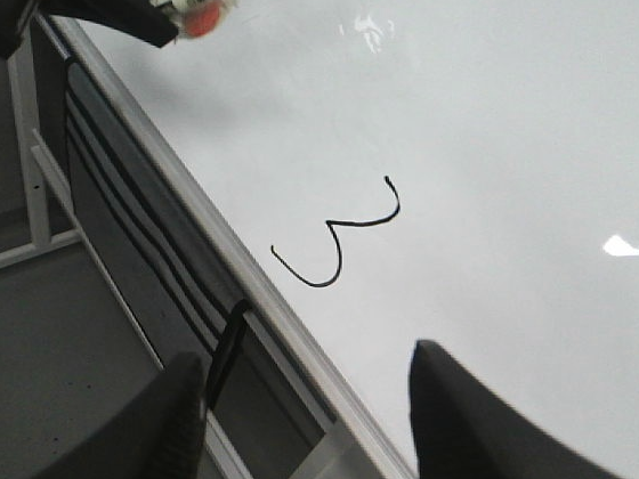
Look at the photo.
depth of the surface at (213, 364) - 0.614 m
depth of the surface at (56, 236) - 1.228 m
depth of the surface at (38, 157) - 0.953 m
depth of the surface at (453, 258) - 0.348 m
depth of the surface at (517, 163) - 0.329 m
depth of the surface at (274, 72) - 0.422 m
